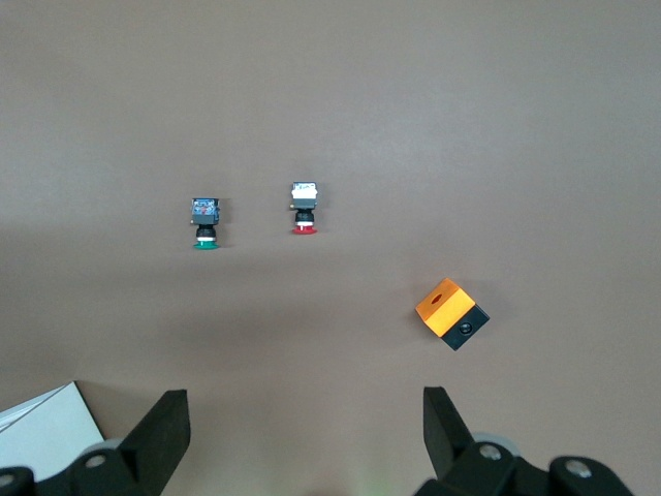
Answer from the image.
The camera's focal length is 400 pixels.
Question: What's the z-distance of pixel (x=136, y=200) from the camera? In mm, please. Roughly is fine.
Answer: about 631mm

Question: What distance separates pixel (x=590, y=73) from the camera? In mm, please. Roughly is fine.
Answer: about 593mm

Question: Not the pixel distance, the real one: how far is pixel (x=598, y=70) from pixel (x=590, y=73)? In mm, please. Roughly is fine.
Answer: about 13mm

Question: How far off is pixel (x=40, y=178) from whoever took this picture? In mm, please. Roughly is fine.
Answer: about 627mm

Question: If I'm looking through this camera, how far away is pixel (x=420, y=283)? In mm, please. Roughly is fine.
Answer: about 644mm

